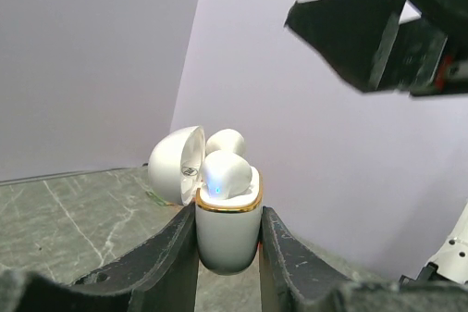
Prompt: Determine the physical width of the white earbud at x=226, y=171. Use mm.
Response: 17 mm.

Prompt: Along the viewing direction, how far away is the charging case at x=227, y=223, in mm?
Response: 115 mm.

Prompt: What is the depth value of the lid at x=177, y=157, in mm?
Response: 127 mm.

